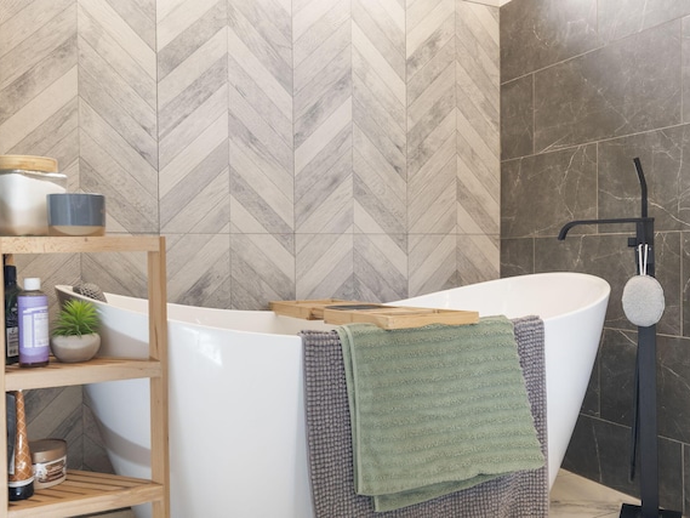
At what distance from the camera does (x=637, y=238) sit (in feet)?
6.64

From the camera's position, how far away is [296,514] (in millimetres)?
1650

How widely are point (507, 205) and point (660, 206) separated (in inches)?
33.4

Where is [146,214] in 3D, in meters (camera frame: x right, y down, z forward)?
(-0.74, -0.17, 2.47)

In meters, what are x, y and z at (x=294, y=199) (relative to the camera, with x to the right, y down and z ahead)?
(-0.21, -0.24, 2.71)

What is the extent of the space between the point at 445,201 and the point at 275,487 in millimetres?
1733

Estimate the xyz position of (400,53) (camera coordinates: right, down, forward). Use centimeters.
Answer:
(24, -90, 291)

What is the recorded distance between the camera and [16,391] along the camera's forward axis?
1451mm

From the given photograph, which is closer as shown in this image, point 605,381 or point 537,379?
point 537,379

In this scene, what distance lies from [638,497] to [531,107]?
1655mm

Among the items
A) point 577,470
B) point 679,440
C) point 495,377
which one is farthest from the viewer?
point 577,470

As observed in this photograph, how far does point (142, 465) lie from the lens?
1.68 m

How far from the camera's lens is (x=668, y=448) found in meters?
2.32

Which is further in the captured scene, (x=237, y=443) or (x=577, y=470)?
(x=577, y=470)

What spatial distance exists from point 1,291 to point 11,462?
15.0 inches

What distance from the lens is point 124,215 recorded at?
2435 mm

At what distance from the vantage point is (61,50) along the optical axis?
2.35 m

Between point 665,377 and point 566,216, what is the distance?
0.76 meters

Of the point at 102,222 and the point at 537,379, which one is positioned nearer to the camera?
the point at 102,222

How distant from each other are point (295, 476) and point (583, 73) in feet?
6.49

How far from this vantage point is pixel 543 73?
9.45ft

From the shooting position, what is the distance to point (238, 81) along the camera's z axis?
8.55 feet

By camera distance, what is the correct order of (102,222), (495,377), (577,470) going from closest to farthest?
(102,222)
(495,377)
(577,470)
